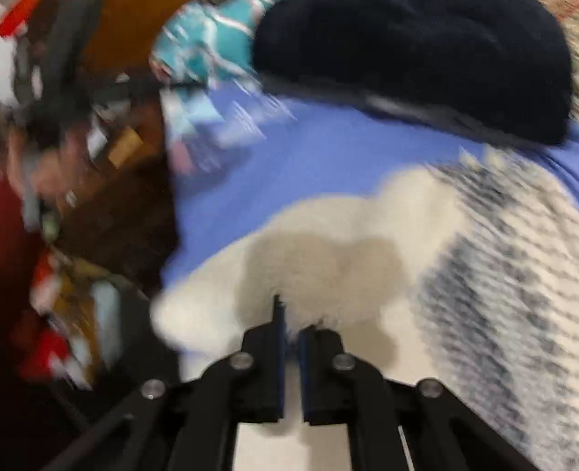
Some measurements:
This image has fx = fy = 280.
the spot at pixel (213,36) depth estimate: 41.8 centimeters
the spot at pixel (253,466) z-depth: 23.4 centimeters
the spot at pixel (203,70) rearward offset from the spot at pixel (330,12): 18.4 centimeters
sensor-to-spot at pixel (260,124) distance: 43.8 centimeters
